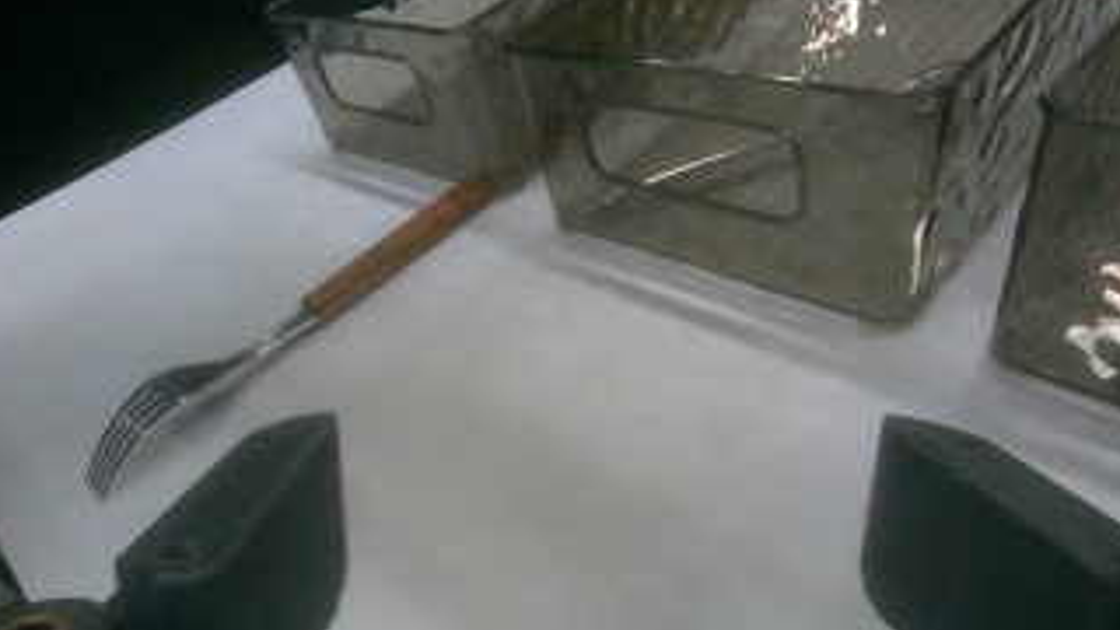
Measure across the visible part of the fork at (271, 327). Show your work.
Real size ≈ 19.5 cm
Endpoints: (88, 468), (466, 179)
Size in pixels = sqrt((466 - 88)^2 + (468 - 179)^2) = 476 px
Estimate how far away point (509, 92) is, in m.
0.32
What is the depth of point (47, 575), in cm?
25.0
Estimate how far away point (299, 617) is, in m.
0.08
